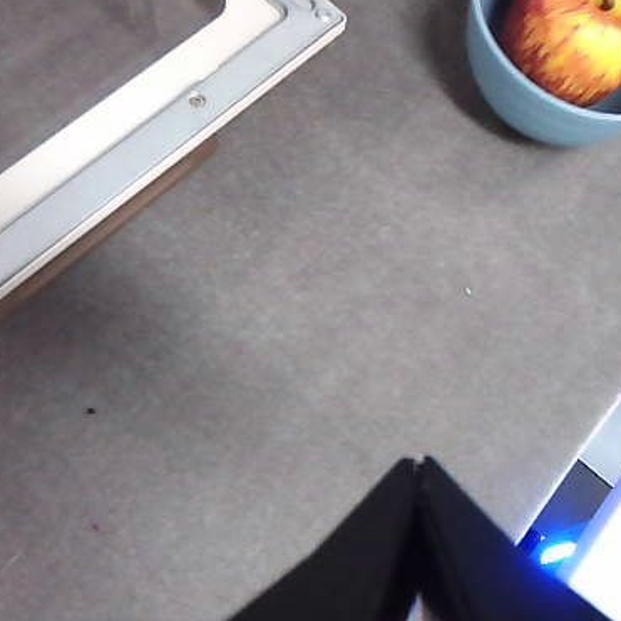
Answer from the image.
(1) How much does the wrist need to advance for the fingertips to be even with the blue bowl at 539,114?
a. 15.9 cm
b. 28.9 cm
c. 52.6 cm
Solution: b.
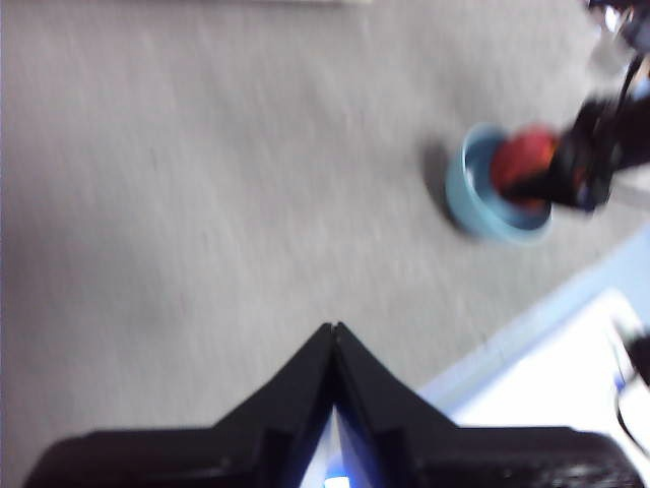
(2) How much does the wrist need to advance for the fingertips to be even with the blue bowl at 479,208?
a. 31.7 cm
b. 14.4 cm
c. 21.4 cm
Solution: a.
